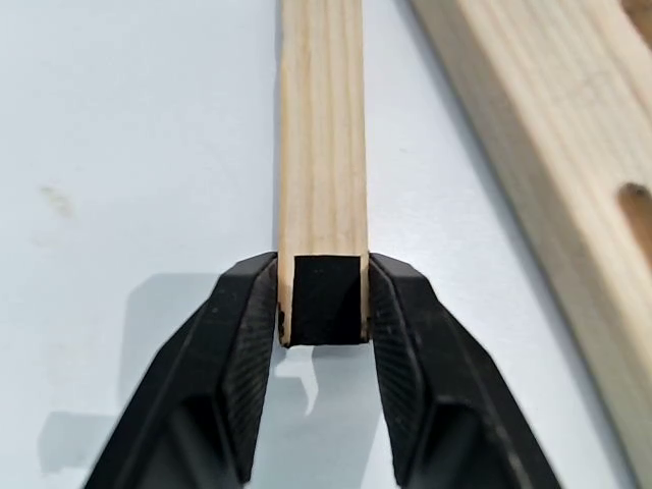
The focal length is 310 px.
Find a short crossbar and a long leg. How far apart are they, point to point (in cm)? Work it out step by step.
Short crossbar: pixel (323, 132), depth ≈ 10.3 cm
Long leg: pixel (550, 182), depth ≈ 10.0 cm
Offset across the image ≈ 7.5 cm
Depth offset = 10.3 − 10.0 = 0.3 cm
Distance = √(offset across the image² + depth offset²) = √(7.5² + 0.3²) = 7.5 cm
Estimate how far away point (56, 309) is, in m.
0.102
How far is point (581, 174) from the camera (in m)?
0.099
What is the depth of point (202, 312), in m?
0.066
